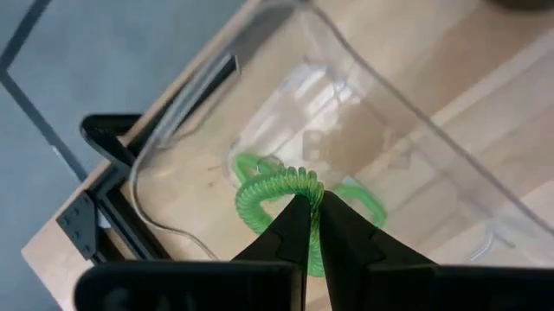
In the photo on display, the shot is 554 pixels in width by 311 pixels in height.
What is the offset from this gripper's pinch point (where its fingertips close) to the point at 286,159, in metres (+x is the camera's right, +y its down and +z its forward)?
(-0.003, -0.018, 0.176)

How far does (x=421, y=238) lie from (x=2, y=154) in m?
2.169

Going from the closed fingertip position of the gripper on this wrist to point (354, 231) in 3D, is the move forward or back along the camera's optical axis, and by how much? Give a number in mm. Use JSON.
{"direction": "back", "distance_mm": 38}

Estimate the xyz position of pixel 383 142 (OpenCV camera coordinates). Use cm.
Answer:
(9.7, -1.6, 26.1)

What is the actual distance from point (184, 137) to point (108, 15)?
135.4 centimetres

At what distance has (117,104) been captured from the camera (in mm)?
1342

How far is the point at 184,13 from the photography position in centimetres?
119.1

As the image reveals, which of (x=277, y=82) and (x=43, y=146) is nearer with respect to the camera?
(x=277, y=82)

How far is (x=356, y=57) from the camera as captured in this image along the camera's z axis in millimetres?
256

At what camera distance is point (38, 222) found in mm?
1602

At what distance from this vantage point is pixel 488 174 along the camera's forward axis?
0.244m

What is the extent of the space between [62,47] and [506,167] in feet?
5.882

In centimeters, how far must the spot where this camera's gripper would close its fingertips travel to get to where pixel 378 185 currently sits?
17.9

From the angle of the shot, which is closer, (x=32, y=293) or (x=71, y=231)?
(x=71, y=231)

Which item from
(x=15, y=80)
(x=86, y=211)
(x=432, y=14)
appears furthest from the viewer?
(x=15, y=80)

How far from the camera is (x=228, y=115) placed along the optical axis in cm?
29.3

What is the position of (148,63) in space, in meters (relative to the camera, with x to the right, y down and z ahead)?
(-0.596, -0.435, 1.268)

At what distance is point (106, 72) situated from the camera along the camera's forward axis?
133.3 centimetres

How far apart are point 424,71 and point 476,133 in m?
0.071

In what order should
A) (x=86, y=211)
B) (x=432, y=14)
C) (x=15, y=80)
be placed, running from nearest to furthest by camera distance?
1. (x=432, y=14)
2. (x=86, y=211)
3. (x=15, y=80)

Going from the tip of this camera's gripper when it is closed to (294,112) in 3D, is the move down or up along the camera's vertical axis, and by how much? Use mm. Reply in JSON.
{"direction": "up", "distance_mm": 64}

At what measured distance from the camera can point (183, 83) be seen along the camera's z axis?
0.930 ft

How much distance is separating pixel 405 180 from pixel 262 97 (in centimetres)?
15.9

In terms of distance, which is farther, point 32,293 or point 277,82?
point 32,293

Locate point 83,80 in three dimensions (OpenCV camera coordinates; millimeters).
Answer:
(-968, -386, 1371)

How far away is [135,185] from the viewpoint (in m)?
0.333

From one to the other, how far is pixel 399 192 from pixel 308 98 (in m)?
0.124
